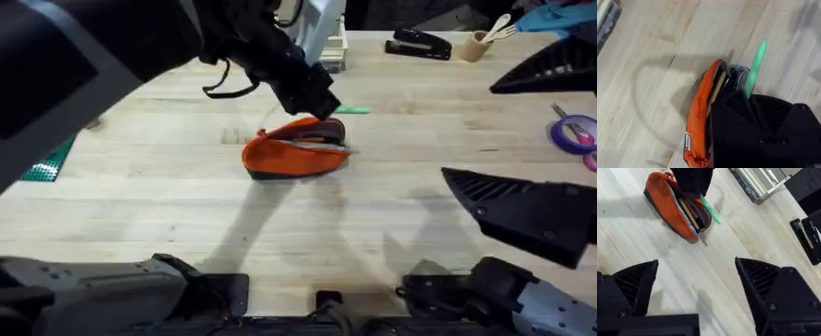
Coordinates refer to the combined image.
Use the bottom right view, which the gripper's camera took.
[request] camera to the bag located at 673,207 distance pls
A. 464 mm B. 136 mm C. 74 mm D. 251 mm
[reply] A
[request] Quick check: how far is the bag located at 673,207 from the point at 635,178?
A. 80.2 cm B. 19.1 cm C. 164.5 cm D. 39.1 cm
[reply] B
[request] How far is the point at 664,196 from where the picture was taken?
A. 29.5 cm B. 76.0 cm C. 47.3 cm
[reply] C
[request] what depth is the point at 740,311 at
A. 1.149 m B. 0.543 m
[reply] B
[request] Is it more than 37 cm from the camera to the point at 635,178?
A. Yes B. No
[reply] A
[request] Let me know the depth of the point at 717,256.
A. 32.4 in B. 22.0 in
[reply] B
